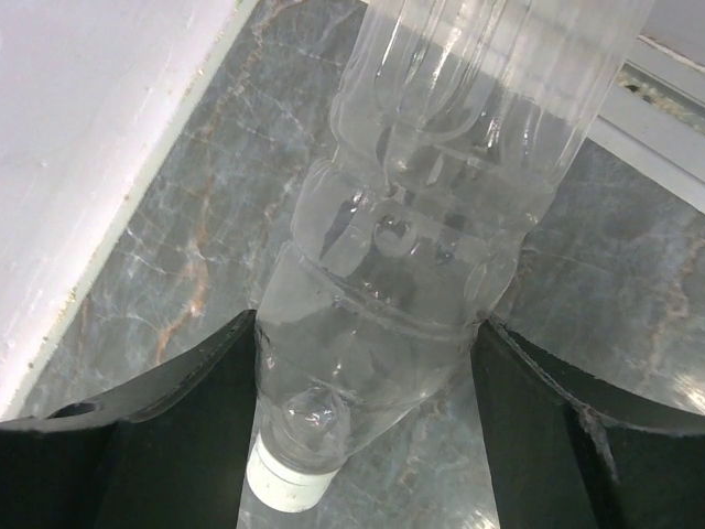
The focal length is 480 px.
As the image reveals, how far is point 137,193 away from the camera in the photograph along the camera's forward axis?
0.246 meters

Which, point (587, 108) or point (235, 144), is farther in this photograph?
point (235, 144)

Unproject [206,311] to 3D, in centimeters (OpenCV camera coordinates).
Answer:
(-6.6, 2.1, 22.0)

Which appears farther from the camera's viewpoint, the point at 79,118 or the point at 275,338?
the point at 79,118

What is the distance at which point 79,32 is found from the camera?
0.201m

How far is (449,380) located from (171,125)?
18.1 centimetres

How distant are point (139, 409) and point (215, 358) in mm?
27

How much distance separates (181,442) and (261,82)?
0.559 feet

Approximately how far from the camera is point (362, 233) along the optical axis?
0.151 metres

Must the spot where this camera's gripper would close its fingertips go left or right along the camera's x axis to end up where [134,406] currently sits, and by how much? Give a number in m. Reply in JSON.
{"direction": "left", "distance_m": 0.040}

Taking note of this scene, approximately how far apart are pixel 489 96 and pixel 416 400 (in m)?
0.100

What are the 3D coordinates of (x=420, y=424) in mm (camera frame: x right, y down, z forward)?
(25, 58, 171)

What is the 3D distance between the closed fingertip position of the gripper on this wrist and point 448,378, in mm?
41

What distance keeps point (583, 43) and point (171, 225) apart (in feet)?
0.620

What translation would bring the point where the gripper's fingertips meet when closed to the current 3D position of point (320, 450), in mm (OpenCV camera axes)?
(-15, 41, 0)

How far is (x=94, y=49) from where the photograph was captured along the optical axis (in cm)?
20.8

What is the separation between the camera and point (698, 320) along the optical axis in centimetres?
13.3

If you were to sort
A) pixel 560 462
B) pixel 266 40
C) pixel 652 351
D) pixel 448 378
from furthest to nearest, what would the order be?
pixel 266 40 > pixel 448 378 > pixel 652 351 > pixel 560 462

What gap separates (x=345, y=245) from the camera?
15.1 cm

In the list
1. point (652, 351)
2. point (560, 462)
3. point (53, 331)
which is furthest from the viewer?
point (53, 331)

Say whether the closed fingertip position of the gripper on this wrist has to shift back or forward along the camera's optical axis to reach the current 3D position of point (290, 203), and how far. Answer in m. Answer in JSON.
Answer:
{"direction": "forward", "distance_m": 0.052}

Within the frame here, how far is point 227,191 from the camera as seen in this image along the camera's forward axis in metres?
0.218

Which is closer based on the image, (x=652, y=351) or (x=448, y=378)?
(x=652, y=351)

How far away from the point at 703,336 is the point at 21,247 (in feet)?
0.969

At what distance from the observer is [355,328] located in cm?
14.3

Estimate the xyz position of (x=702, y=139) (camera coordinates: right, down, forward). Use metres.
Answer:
(0.105, -0.037, 0.137)

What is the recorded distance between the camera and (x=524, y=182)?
5.98 inches
